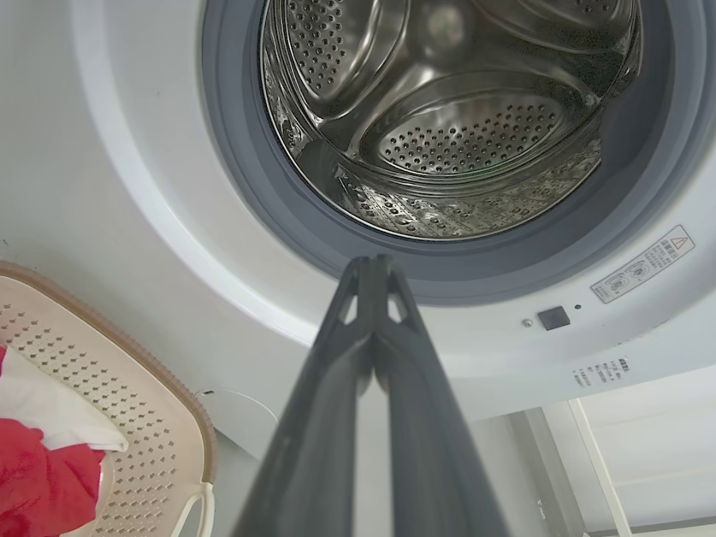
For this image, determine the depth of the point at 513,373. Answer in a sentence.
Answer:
The point at 513,373 lies at roughly 39.9 cm from the camera.
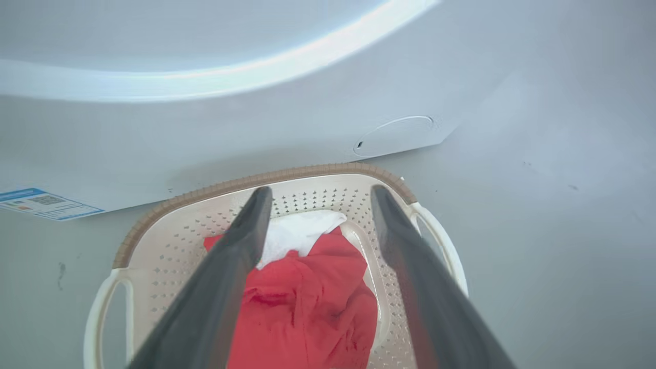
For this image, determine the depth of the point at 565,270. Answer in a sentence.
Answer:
The point at 565,270 lies at roughly 39.0 cm from the camera.
